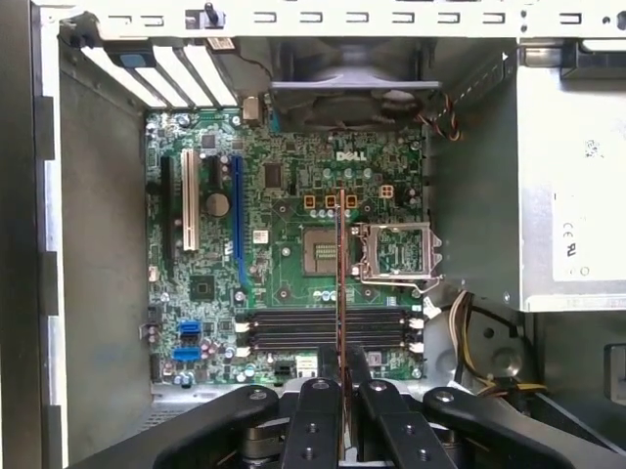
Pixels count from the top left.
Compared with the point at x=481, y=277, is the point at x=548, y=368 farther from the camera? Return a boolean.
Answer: true
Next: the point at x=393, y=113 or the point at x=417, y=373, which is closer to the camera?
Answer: point at x=393, y=113
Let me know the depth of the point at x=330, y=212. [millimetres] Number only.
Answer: 335
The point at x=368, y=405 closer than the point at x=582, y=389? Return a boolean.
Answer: true
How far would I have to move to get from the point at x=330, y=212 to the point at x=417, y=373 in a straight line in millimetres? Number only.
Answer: 165
